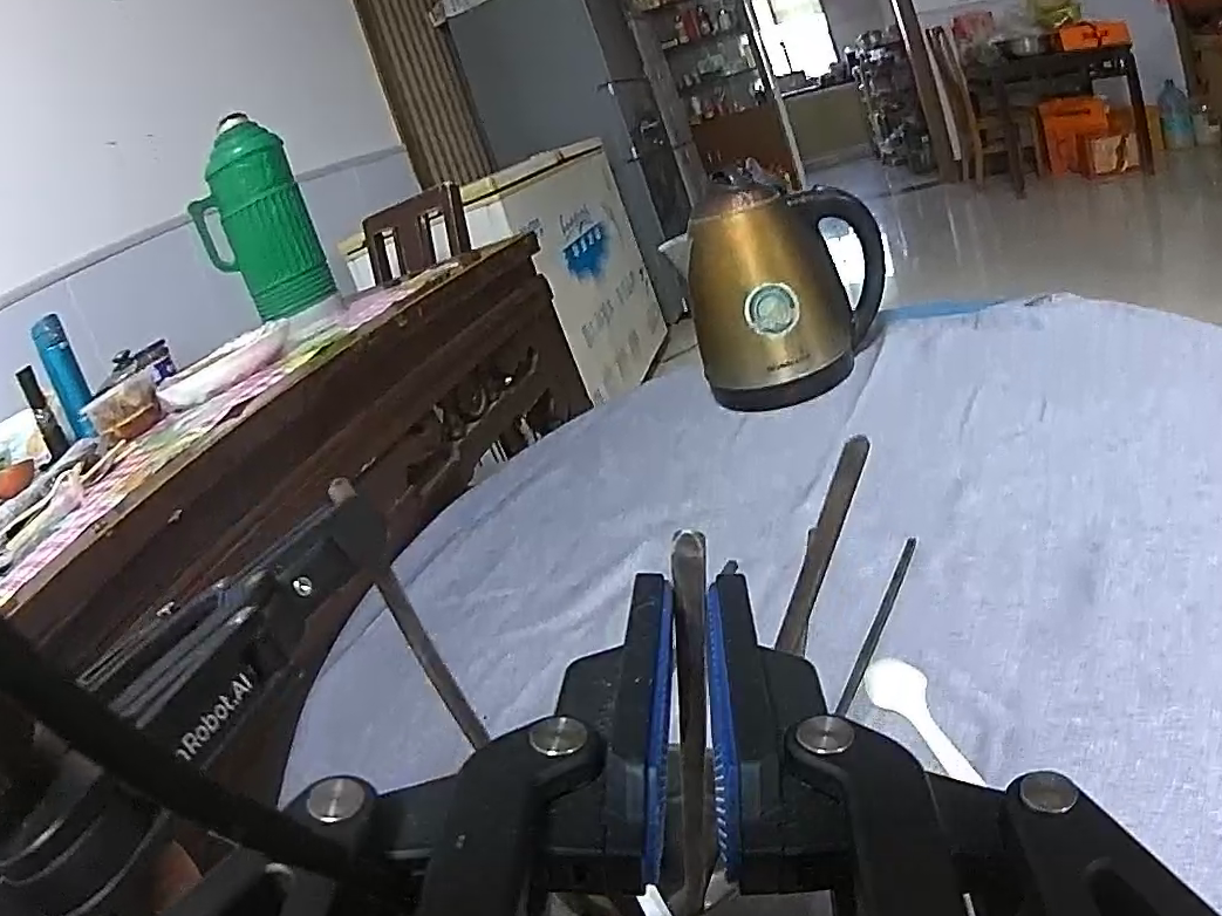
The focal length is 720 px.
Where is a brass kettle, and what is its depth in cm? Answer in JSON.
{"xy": [782, 334], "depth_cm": 67.3}
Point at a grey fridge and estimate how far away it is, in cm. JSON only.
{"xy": [553, 53], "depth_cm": 270.9}
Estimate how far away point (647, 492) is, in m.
0.628
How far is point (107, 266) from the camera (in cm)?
119.6
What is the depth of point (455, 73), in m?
2.805
